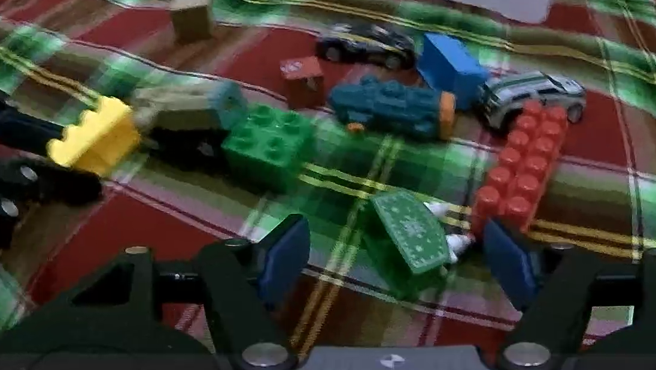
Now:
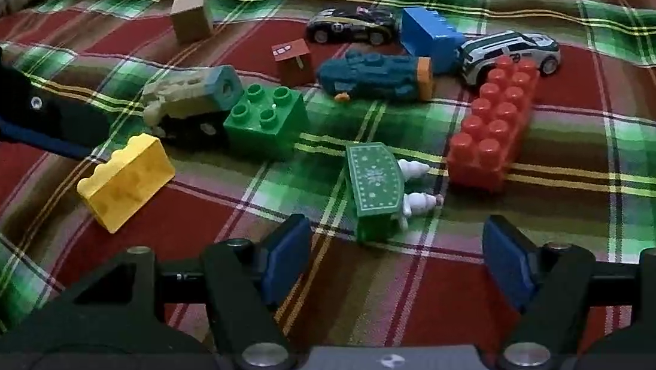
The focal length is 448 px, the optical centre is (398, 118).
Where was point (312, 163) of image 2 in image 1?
[318, 199]
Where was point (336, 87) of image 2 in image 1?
[349, 116]
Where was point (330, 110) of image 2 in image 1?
[341, 140]
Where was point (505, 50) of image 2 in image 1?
[534, 95]
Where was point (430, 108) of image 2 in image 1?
[449, 149]
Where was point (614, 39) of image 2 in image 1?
[635, 86]
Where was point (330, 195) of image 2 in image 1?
[338, 238]
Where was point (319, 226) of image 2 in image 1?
[325, 273]
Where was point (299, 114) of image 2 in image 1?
[308, 144]
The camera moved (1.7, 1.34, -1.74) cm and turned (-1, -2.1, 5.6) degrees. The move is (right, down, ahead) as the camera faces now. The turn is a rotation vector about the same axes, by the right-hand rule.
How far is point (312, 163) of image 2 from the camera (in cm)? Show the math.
Same point in image 1: (318, 199)
Lens distortion: small
Without the rotation = (318, 199) rotated by (1, 2.1, -5.6) degrees = (343, 197)
Shift in y = 197 - 163 = 34 px
Pixels from centre = 197 - 118 = 79 px
Depth = (focal length * move down - pixels from centre * move ahead) / shift = (448 * 1.34 - 79 * (-1.74)) / 34 = (600.32 - (-137.46)) / 34 = 737.78 / 34 = 21.7 cm
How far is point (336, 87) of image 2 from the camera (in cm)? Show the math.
Same point in image 1: (349, 116)
Lens distortion: small
Without the rotation = (349, 116) rotated by (1, 2.1, -5.6) degrees = (365, 112)
Shift in x = 365 - 336 = 29 px
Pixels from centre = 365 - 398 = -33 px
Depth = (focal length * move right - pixels from centre * move ahead) / shift = (448 * 1.7 - (-33) * (-1.74)) / 29 = (761.6 - 57.42) / 29 = 704.18 / 29 = 24.3 cm
